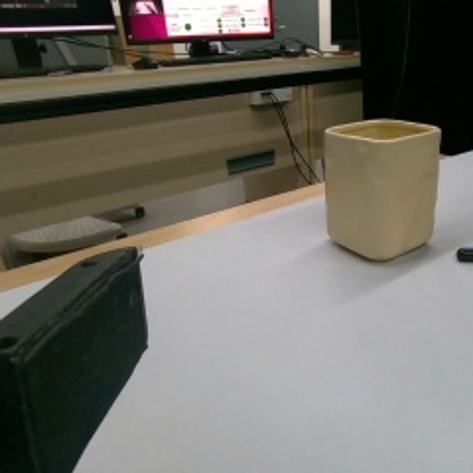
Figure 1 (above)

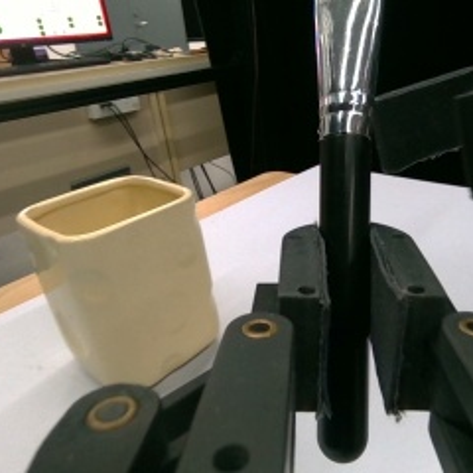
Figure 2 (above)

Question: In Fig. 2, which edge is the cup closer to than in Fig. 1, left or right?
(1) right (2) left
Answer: 2

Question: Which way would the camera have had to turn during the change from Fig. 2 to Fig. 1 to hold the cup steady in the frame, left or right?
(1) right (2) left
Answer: 1

